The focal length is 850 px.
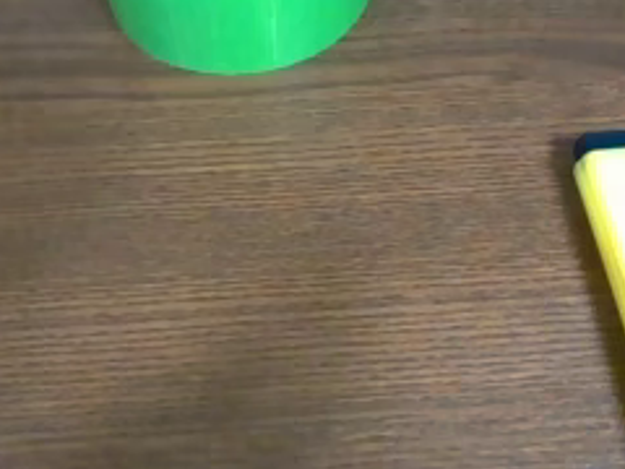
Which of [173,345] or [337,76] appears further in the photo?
[337,76]

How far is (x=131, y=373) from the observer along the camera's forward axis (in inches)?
8.43

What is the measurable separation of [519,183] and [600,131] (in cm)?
3.2

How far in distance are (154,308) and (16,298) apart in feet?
0.118

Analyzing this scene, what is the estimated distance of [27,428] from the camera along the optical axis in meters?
0.208

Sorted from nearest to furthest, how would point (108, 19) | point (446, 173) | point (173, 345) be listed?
point (173, 345) < point (446, 173) < point (108, 19)

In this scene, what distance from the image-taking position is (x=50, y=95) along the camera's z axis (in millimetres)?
259

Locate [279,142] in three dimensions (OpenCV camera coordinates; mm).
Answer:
(-9, -27, 247)

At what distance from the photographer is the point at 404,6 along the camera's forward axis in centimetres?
27.3

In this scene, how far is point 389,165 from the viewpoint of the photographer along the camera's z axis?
0.794 ft

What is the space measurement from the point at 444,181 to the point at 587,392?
0.069 metres

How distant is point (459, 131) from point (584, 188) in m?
0.041

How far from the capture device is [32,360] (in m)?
0.217

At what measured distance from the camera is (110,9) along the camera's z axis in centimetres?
27.6

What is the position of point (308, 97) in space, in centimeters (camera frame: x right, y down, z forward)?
(-0.1, -4.2, 25.5)

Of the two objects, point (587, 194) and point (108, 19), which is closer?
point (587, 194)

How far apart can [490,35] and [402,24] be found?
0.029 m

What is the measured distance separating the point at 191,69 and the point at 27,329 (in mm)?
92

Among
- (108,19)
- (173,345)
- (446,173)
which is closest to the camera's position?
(173,345)

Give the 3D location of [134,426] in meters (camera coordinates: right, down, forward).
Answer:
(-0.041, 0.044, 0.207)

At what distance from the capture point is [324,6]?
0.814 feet

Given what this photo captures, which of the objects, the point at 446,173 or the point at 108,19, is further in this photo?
the point at 108,19

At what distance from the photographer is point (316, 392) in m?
0.210
